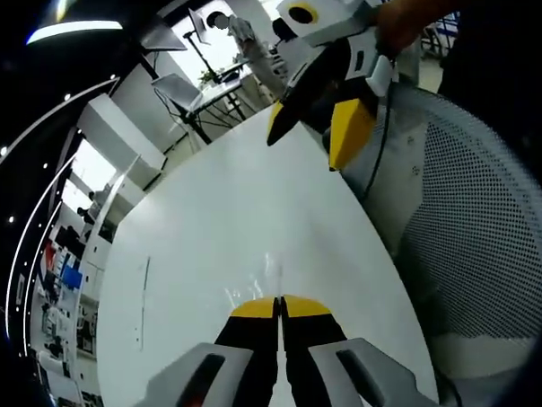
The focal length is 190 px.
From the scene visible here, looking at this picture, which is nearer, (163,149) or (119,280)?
(119,280)

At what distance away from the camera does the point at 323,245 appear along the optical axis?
10.44 inches

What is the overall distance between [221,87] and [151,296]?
36.38 inches

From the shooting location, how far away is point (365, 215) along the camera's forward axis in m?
0.26

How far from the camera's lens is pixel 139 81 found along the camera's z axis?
3.01 m

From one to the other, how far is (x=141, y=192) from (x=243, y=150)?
3097 millimetres

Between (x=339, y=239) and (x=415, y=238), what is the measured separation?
0.367ft

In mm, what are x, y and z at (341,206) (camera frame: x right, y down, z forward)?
(111, 4, 287)

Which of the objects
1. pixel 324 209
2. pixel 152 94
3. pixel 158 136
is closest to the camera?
pixel 324 209

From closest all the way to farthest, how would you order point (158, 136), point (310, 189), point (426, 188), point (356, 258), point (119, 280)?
1. point (426, 188)
2. point (356, 258)
3. point (310, 189)
4. point (119, 280)
5. point (158, 136)

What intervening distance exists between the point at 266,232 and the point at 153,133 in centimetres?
508.2

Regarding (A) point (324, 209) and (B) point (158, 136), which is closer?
(A) point (324, 209)

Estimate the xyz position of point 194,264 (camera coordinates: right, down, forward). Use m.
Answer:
(-0.168, 0.132, 0.376)

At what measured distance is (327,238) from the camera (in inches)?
10.55

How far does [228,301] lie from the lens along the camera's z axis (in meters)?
0.28

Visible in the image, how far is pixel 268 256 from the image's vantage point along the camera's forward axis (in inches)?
11.85

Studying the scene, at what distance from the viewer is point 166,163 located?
4.06m

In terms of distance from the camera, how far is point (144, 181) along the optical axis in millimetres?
3740

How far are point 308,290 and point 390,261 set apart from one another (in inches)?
4.66

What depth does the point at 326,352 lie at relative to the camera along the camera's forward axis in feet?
0.16

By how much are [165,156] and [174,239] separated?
4.71 m

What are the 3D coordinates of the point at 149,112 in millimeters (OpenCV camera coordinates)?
(-3007, -2247, 3602)

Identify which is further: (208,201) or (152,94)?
(152,94)
